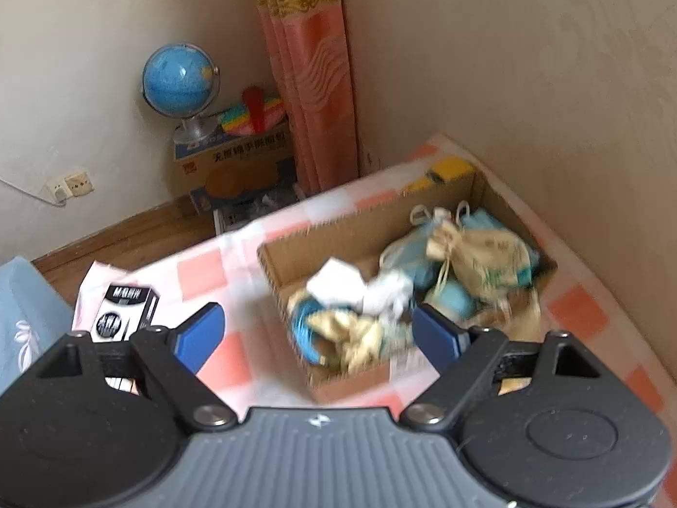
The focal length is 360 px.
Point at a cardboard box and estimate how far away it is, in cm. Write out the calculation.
Position in the image: (221, 169)
Opposite edges: (222, 129), (242, 201)
Size in pixels = sqrt((242 - 222)^2 + (201 - 129)^2) = 75 px
Physical size: about 22.1 cm
Depth = focal length * physical size / size in pixels = 360 * 22.1 / 75 = 106.1 cm
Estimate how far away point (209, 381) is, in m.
0.302
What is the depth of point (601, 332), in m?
0.260
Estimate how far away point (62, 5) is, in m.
0.689
